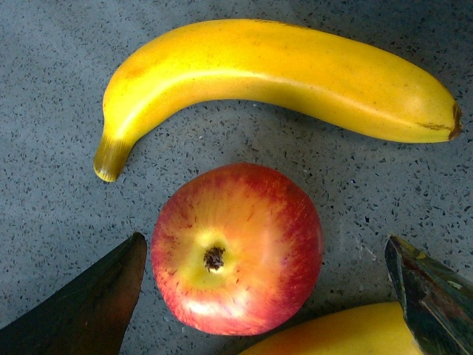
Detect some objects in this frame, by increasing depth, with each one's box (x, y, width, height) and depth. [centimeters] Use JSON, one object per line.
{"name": "red apple", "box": [151, 163, 172, 172], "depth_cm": 9.7}
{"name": "yellow banana", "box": [94, 19, 367, 162], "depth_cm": 12.7}

